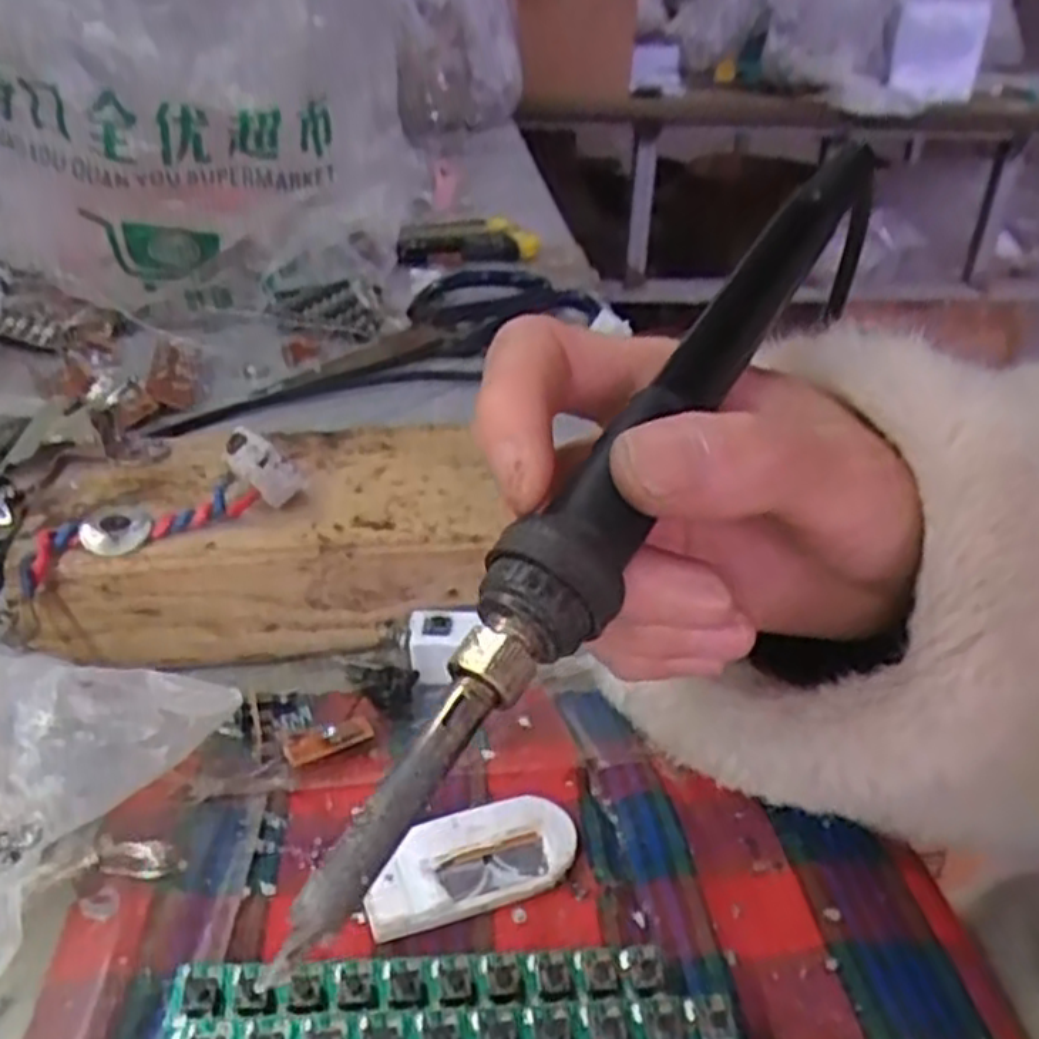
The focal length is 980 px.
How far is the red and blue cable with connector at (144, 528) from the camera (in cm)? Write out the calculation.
Opposite edges: (19, 570), (298, 469)
Actual size parallel to the image plane ≈ 8.4 cm
Apparent size = sqrt((298 - 19)^2 + (570 - 469)^2) = 297 px
Depth = focal length * actual size / apparent size = 980 * 8.4 / 297 = 27.7 cm
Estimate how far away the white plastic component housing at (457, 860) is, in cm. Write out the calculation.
Opposite edges: (364, 898), (576, 830)
Actual size parallel to the image plane ≈ 5.2 cm
Apparent size = sqrt((576 - 364)^2 + (898 - 830)^2) = 223 px
Depth = focal length * actual size / apparent size = 980 * 5.2 / 223 = 22.9 cm
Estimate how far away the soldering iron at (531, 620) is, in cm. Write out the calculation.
Opposite edges: (864, 232), (293, 906)
Actual size parallel to the image plane ≈ 16.3 cm
Apparent size = sqrt((864 - 293)^2 + (906 - 232)^2) = 883 px
Depth = focal length * actual size / apparent size = 980 * 16.3 / 883 = 18.1 cm
